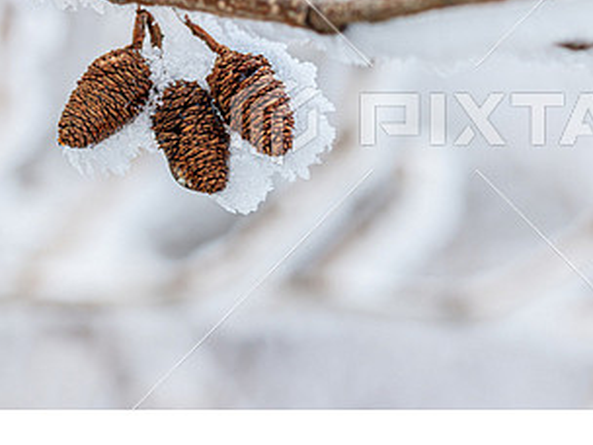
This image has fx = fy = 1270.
At full length, the brown alder cone at column 192, row 137 measures close to 2 cm.
A gripper closing on the cluster of alder cones at column 182, row 108 needs an opening of about 4 cm.
The breadth of the cone on branch at column 110, row 92 is about 1 cm.
The brown alder cone at column 192, row 137 sits 20 cm from the camera.
Looking through the camera, the cone on branch at column 110, row 92 is about 20 cm away.
